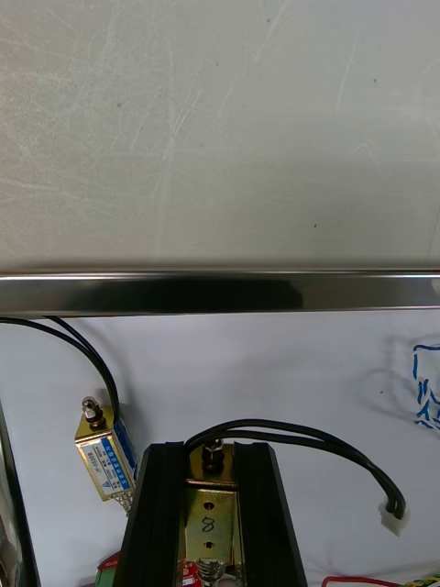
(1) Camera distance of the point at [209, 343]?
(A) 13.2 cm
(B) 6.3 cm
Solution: (A) 13.2 cm
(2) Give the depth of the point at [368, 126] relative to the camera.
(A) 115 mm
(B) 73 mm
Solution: (A) 115 mm
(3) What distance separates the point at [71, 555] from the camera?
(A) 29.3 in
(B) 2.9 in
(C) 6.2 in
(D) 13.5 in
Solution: (C) 6.2 in
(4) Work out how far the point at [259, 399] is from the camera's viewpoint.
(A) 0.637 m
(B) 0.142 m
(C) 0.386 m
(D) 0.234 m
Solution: (B) 0.142 m
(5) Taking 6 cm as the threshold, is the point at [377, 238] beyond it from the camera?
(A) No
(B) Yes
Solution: (B) Yes
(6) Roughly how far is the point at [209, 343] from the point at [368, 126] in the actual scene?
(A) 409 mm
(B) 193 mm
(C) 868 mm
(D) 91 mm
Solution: (D) 91 mm
